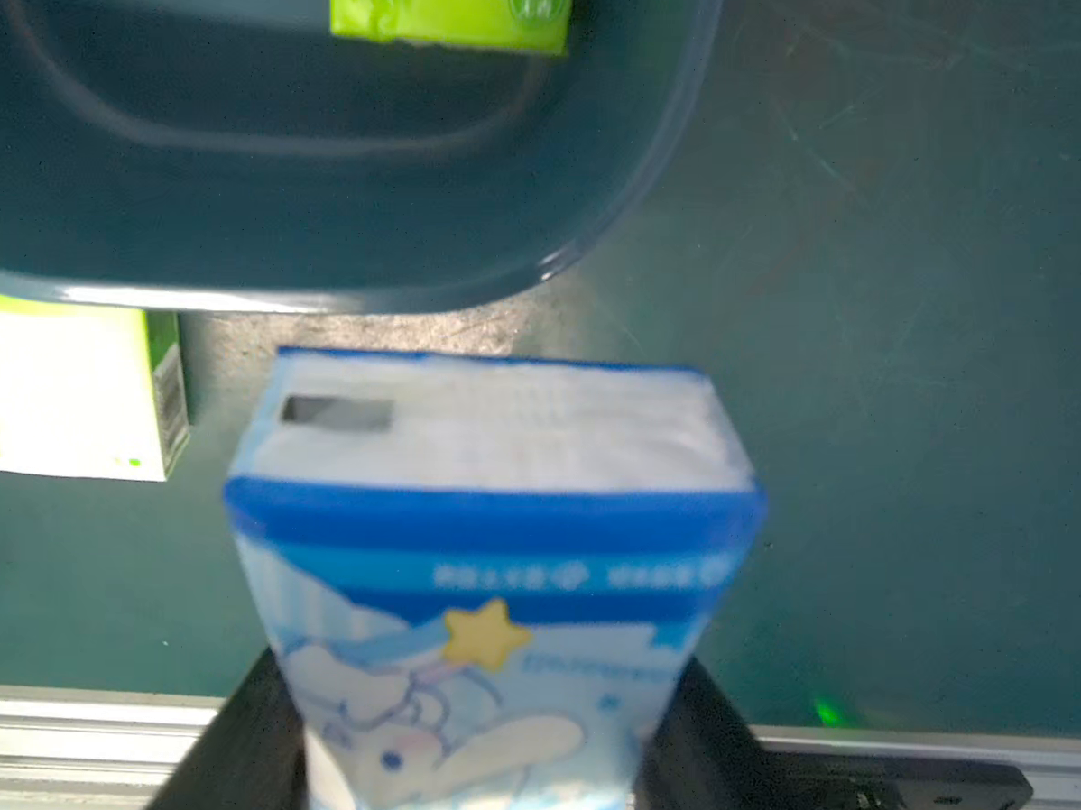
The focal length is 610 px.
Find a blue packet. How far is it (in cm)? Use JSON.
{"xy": [496, 523], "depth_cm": 5.5}
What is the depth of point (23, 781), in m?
0.286
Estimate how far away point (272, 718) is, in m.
0.073
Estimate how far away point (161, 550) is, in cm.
23.1
